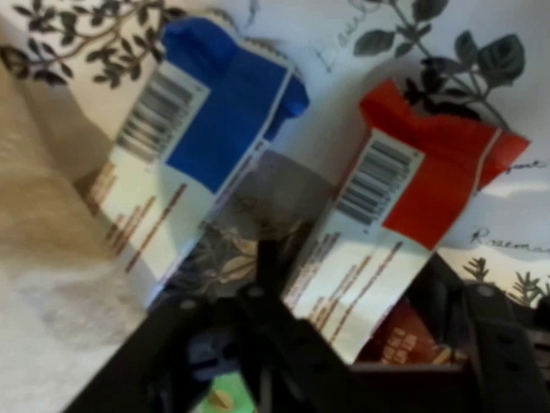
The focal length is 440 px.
The red-topped packet at (431,159) is where the blue-topped packet at (224,92) has to end up. Which way does it move, left or right?
Answer:
right
Down or up: in the picture, where is the blue-topped packet at (224,92) compared with the red-topped packet at (431,159)?
Answer:
up
is the blue-topped packet at (224,92) too wide for a gripper opening of 3.2 inches?
Answer:
no
